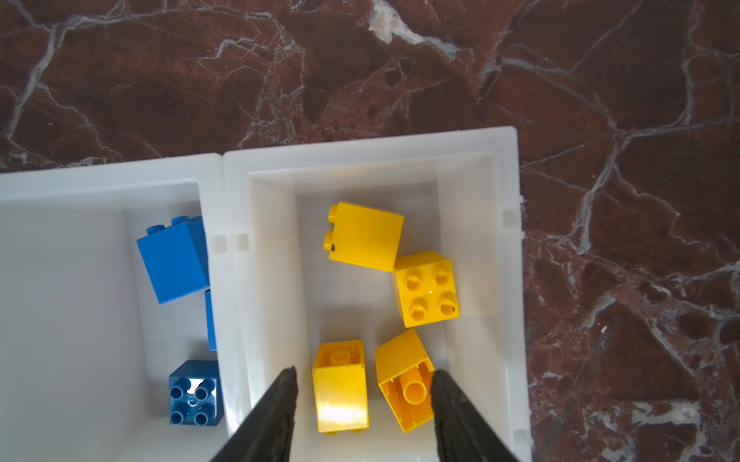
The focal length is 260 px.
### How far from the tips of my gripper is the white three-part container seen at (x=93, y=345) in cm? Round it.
17 cm.

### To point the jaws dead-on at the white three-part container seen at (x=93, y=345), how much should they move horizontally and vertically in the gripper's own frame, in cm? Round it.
Left: 16 cm and down: 4 cm.

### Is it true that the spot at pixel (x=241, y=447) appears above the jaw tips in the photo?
No.

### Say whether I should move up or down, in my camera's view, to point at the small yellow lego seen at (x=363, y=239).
Up.

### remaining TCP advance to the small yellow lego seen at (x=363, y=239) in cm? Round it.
7 cm.

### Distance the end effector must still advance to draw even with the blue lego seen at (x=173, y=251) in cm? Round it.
7 cm.

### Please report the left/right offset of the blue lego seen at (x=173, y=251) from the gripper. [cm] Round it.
Left: 11 cm.

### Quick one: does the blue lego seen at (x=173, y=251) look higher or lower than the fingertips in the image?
Higher.

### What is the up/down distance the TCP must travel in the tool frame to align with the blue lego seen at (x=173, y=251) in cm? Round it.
Up: 1 cm.

